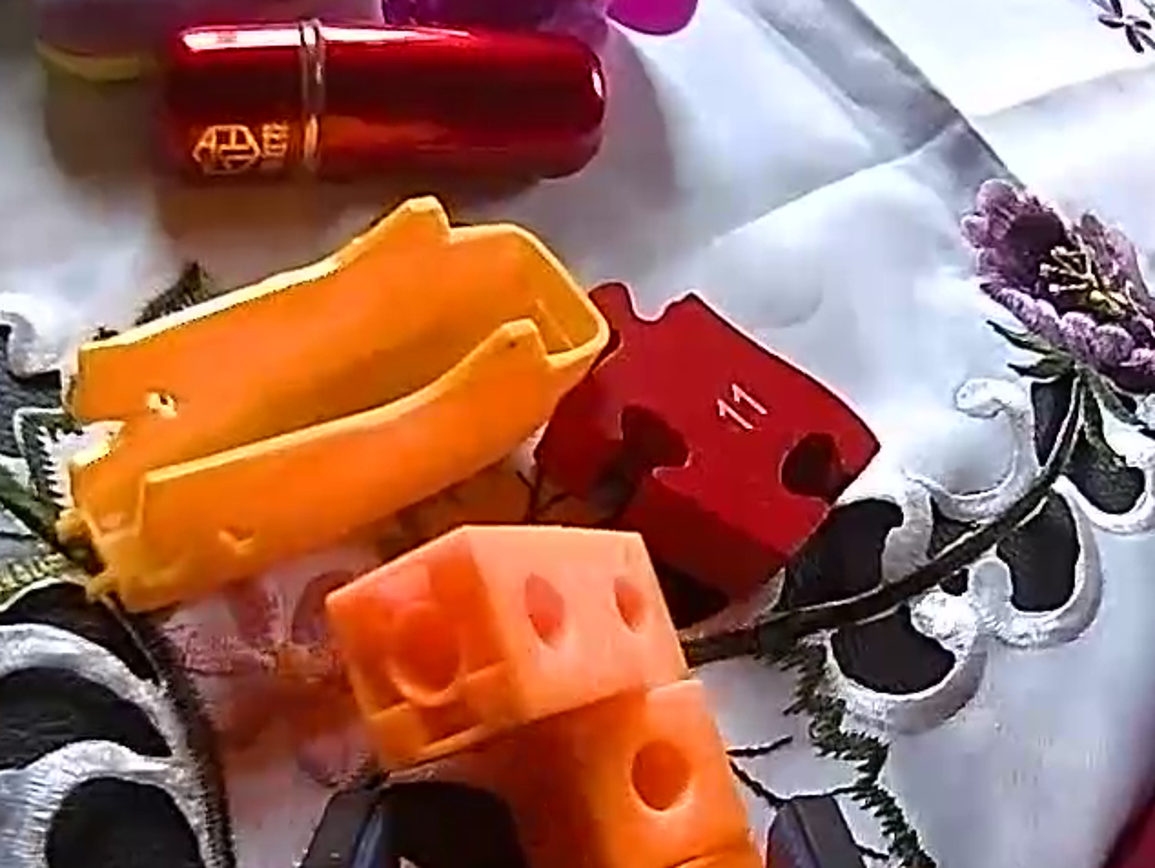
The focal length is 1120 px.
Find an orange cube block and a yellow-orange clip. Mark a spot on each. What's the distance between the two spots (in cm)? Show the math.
Orange cube block: pixel (589, 730), depth ~ 12.2 cm
Yellow-orange clip: pixel (316, 402), depth ~ 14.1 cm
Difference across the image ~ 5.2 cm
Depth difference = 14.1 - 12.2 = 1.9 cm
Total distance = sqrt(difference across the image**2 + depth difference**2) = sqrt(5.2**2 + 1.9**2) = 5.5 cm
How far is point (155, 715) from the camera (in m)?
0.129
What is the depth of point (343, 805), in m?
0.117
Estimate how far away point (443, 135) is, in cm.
17.4
